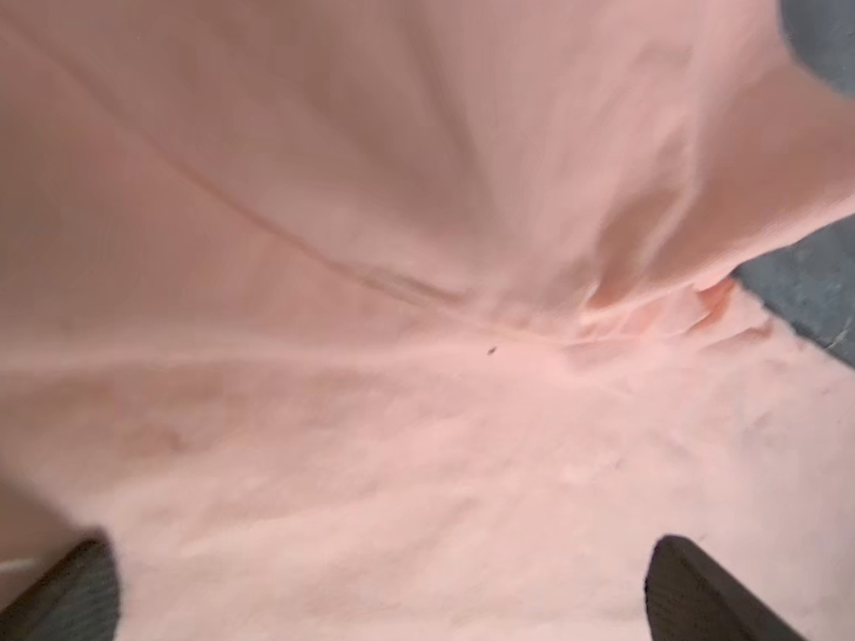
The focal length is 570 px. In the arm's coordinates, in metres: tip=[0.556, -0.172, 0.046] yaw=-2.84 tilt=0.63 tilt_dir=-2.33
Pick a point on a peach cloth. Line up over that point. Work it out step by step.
Peach cloth: pixel (190, 160)
Going straight down, the gripper lands at: (304, 504)
Error right in the picture ≈ -0.020 m
Error up in the picture ≈ 0.066 m
Picture right, in the arm's axes = (cos(yaw), sin(yaw)) = (cos(-2.84), sin(-2.84)) = (-0.955, -0.297)
Picture up, in the arm's axes = (-sin(yaw), cos(yaw)) = (0.297, -0.955)
Move = error right * picture right + error up * picture up = -0.020 * (-0.955, -0.297) + 0.066 * (0.297, -0.955) = (0.039, -0.057) m
New position = tip + move = (0.556, -0.172) + (0.039, -0.057) = (0.595, -0.229) m
Distance to move = sqrt(0.039^2 + (-0.057)^2) = 0.069 m
Lined up to begin with (within 0.02 m)? 0.069 >= 0.02, so no
